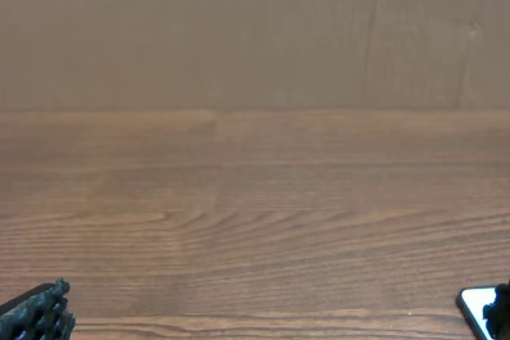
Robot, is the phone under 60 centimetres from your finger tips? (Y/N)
Y
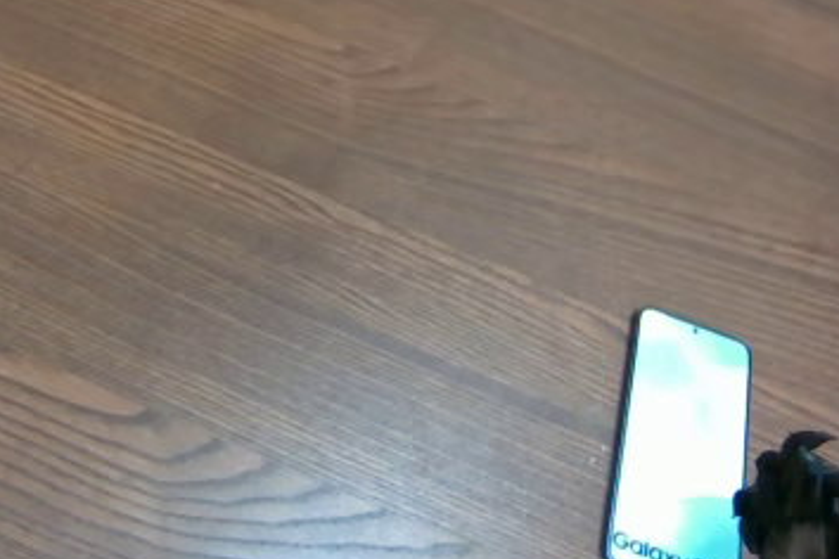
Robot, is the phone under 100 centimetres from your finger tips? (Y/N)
Y
